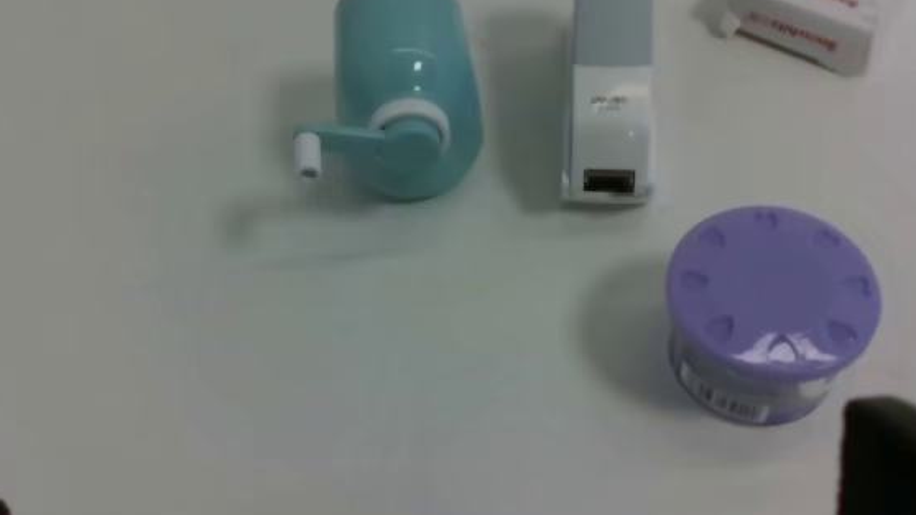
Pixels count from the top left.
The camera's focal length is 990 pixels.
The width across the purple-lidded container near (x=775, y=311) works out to 7 centimeters.
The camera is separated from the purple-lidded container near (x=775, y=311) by 37 centimeters.
